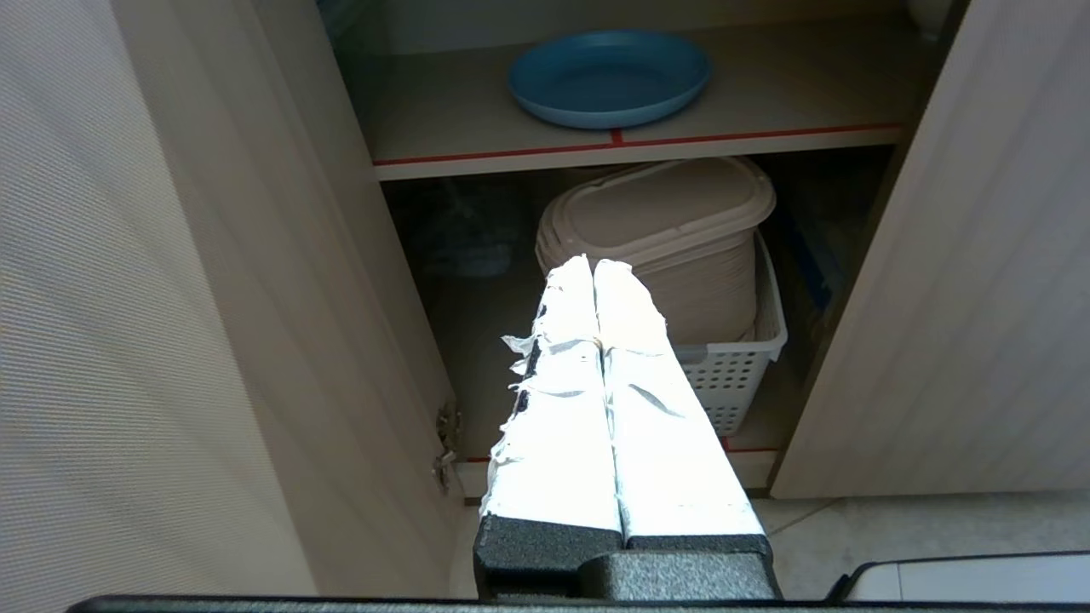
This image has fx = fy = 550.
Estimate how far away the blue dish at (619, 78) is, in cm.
53.6
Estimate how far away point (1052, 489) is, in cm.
67.9
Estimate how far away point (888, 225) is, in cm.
39.8
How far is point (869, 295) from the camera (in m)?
0.450
